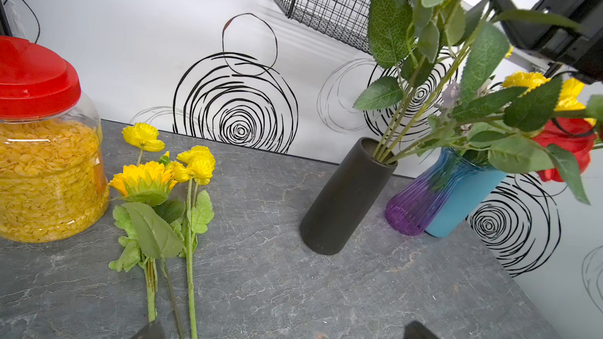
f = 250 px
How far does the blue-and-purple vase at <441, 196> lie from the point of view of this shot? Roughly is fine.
57 cm
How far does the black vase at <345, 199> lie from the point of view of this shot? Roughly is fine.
39 cm
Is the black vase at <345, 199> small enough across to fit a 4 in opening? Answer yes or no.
yes
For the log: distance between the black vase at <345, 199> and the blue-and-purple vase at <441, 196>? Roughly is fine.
31 cm
